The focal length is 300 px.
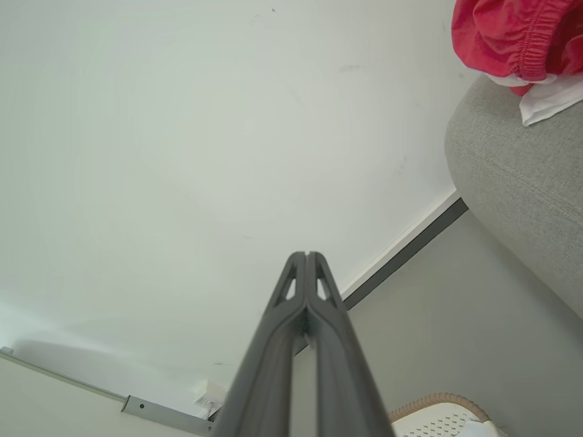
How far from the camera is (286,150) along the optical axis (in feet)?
2.058

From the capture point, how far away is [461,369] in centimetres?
49.0

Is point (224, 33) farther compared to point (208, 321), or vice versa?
point (208, 321)

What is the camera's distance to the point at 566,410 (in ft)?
1.114

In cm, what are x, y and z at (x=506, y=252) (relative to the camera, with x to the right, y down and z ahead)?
(42.1, 6.6, 54.7)

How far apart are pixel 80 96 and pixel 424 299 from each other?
0.807m

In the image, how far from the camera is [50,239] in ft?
2.364

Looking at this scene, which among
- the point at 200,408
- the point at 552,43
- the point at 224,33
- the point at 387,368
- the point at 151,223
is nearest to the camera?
the point at 552,43

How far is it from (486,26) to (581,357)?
0.449 m

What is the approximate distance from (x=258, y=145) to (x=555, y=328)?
60.7 centimetres

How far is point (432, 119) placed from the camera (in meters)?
0.597

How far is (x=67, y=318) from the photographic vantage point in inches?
33.39

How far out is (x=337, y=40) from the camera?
1.757ft

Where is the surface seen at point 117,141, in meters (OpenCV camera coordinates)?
(-0.344, -0.152, 0.616)

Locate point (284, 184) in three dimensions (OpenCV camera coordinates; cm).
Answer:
(-1.5, -7.5, 66.2)

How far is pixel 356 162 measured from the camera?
25.19 inches

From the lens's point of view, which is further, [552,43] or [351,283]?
[351,283]

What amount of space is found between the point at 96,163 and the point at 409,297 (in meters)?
0.750

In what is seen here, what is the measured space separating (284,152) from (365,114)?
178 millimetres

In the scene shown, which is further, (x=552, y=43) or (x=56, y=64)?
(x=56, y=64)

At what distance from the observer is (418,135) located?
61.1 cm

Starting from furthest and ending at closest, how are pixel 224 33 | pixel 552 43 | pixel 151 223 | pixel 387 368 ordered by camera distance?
pixel 151 223 > pixel 387 368 > pixel 224 33 > pixel 552 43

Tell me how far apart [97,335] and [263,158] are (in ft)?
2.448
